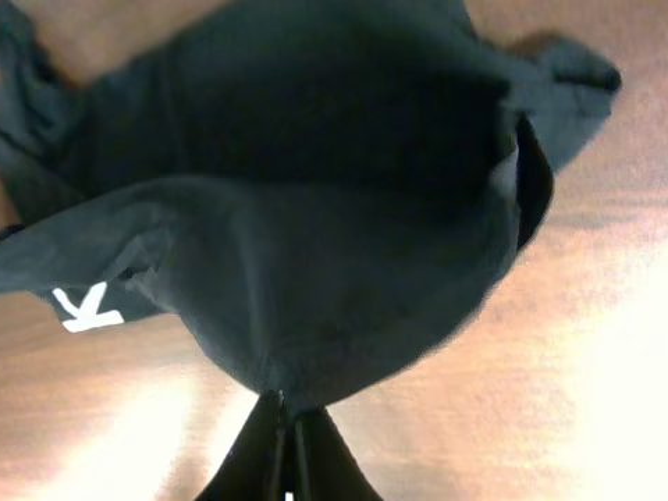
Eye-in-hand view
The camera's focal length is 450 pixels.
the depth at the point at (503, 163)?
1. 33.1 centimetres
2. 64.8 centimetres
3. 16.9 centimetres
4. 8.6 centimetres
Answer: 1
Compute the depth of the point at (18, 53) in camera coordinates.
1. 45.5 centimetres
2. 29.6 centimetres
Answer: 1
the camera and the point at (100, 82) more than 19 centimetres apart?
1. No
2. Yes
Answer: 2
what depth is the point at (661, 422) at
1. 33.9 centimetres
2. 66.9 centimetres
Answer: 1
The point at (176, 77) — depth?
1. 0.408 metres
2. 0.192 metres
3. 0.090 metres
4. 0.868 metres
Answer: 1
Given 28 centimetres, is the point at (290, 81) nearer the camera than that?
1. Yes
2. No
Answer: 2
